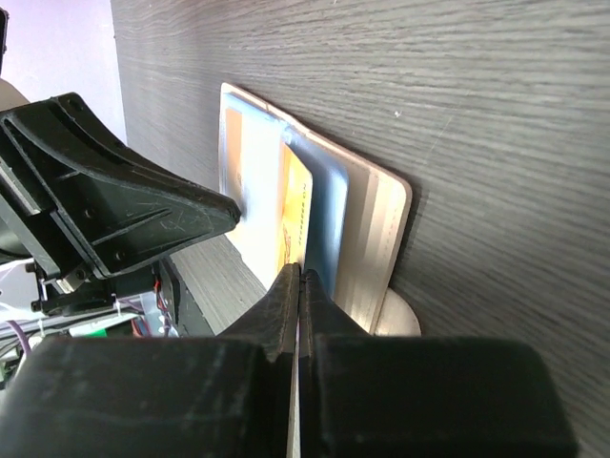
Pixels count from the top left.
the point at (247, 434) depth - 4.0 cm
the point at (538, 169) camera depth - 8.5 cm
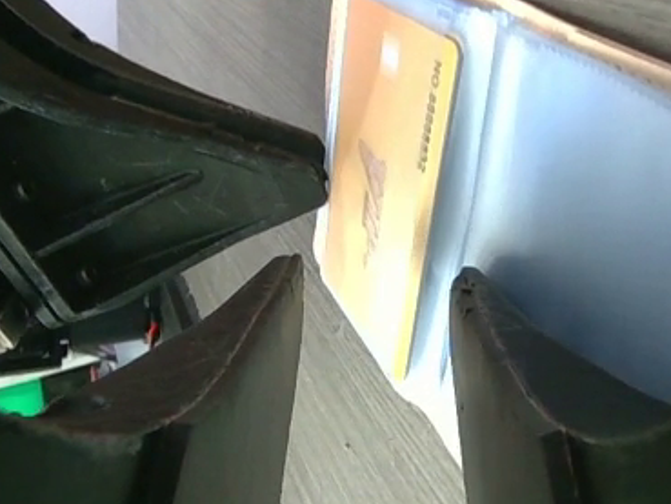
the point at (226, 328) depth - 10.5 cm
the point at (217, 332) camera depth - 10.4 cm
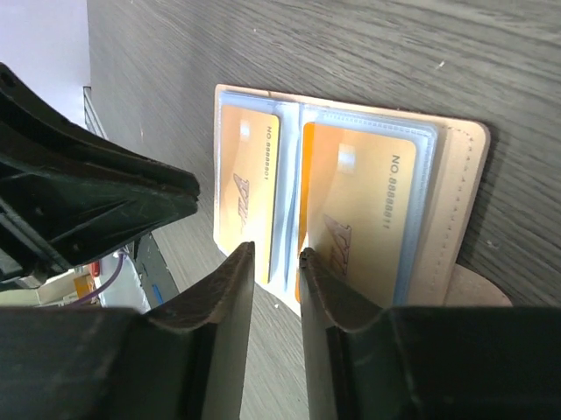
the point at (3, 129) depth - 15.6 cm
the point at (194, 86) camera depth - 24.1 cm
